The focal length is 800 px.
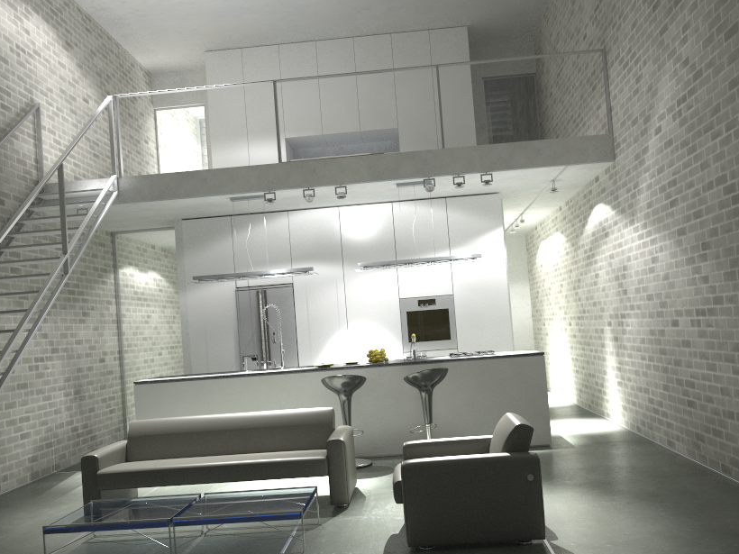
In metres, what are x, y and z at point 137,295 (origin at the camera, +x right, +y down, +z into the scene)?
(-3.27, 0.27, 11.23)

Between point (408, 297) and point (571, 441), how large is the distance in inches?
115

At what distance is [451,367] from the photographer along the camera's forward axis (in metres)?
8.40

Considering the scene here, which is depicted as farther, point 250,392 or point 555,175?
point 555,175

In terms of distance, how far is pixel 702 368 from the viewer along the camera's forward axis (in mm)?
6577

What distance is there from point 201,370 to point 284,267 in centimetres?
174

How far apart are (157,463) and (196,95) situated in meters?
8.81

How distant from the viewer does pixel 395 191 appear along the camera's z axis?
32.0 ft

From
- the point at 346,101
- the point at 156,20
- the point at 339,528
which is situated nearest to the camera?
the point at 339,528

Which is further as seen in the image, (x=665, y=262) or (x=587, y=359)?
(x=587, y=359)

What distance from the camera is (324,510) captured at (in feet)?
19.9

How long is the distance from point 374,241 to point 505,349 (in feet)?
7.18

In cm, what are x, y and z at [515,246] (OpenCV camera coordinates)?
(291, -61, 1601)

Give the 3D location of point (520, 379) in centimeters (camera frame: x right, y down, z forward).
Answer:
(158, 108, 835)

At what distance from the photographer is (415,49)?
1272 centimetres

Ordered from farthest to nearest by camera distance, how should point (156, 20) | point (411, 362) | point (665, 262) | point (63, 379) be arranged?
point (156, 20)
point (63, 379)
point (411, 362)
point (665, 262)

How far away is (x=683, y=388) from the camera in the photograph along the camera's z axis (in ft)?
23.2

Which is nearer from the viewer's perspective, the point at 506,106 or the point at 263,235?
the point at 263,235

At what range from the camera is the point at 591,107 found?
9745 mm

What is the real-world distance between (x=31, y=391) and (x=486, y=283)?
5.56 metres

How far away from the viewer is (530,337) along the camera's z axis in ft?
52.1

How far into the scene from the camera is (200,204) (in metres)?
9.58

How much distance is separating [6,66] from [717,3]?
23.1 feet
